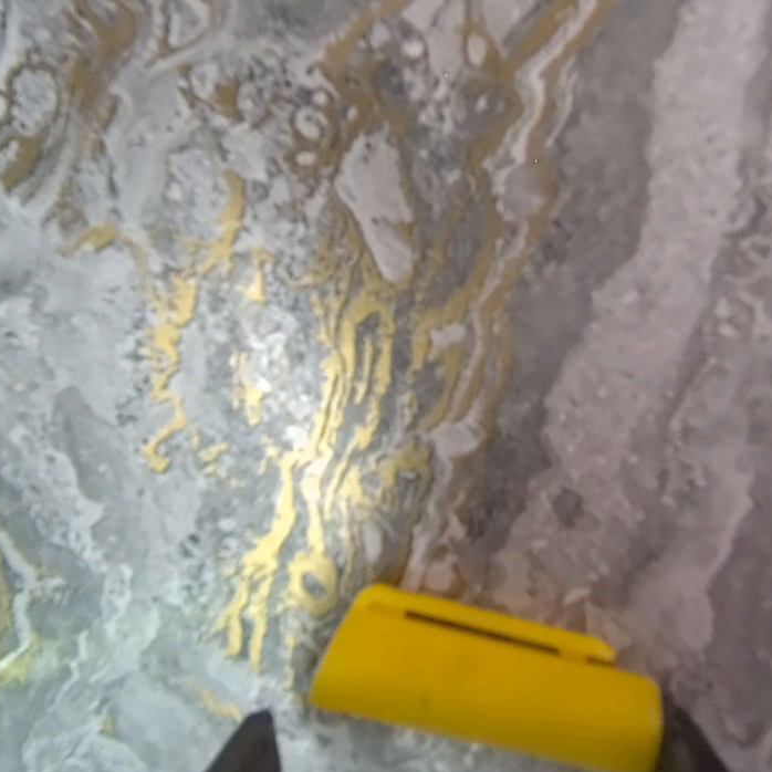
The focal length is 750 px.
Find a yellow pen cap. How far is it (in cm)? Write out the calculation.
Pixel: (481, 690)
Edges: (329, 642), (661, 718)
Span in the image = √((661 − 329)² + (718 − 642)²) = 341 px
True span ≈ 4.1 cm
Distance from the camera = focal length × true span ÷ span in the image = 750 × 4.1 ÷ 341 = 9.0 cm
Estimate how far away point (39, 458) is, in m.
0.10
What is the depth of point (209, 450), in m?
0.10
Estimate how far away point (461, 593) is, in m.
0.10
